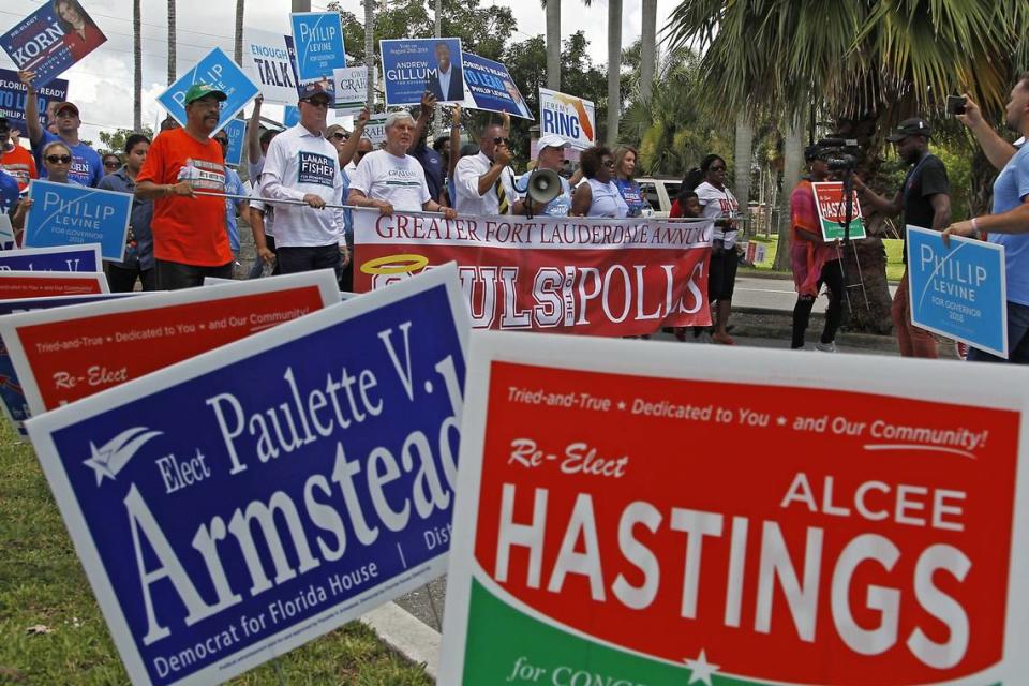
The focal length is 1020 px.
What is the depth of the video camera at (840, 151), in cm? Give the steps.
Endpoints: (820, 153), (859, 153)
Actual size ≈ 35.4 cm
Size in pixels = 859 − 820 = 39 px
Depth = focal length × actual size ÷ size in pixels = 1020 × 35.4 ÷ 39 = 925.8 cm
